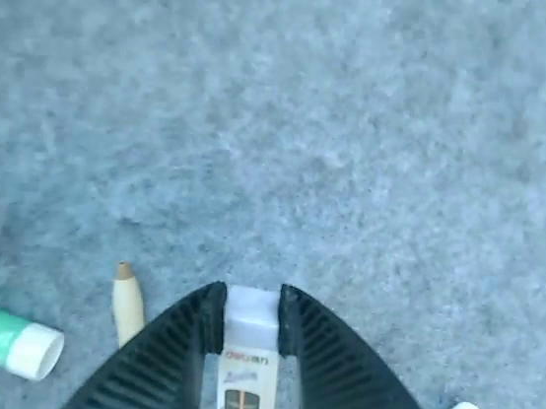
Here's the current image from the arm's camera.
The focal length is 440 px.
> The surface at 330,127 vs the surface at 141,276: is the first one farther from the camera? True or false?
False
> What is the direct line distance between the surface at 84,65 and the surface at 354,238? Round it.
Somewhere around 11 cm.
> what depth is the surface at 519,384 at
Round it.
Close to 17 cm.
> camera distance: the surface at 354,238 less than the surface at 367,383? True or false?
False
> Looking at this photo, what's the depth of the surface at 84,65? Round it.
The depth is 15 cm.
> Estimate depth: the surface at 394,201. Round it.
Its depth is about 15 cm.
